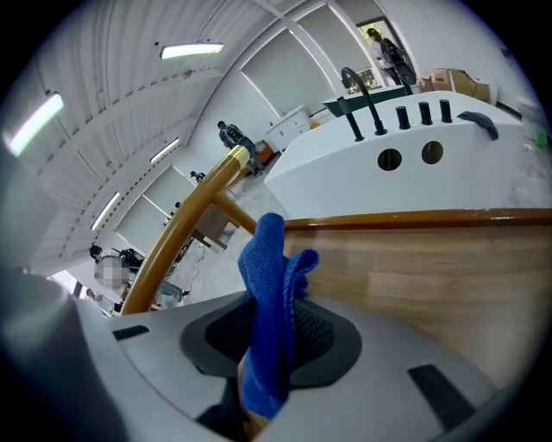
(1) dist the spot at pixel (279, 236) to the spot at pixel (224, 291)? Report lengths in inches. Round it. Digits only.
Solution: 59
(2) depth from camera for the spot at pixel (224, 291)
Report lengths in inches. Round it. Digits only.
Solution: 52
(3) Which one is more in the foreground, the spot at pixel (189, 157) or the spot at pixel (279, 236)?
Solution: spot at pixel (279, 236)
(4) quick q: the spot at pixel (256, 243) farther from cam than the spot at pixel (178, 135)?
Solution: Nope.
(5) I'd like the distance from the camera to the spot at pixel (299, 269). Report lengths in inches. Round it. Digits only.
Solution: 4
